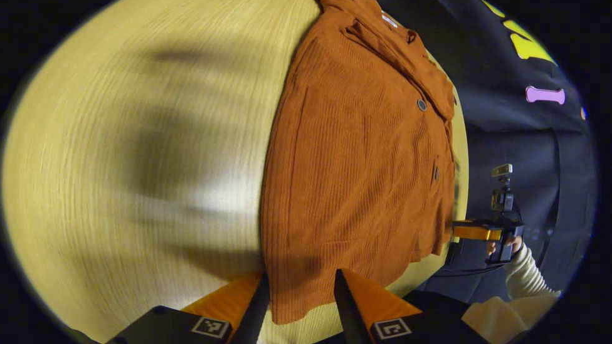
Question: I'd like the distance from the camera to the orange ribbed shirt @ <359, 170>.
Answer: 17.6 centimeters.

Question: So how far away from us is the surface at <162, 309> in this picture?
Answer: 5.3 centimeters.

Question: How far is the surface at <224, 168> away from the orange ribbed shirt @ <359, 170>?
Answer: 11.4 centimeters.

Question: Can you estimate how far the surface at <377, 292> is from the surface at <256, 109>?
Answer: 15.5 centimeters.

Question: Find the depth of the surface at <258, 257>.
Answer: 13.0 centimeters.

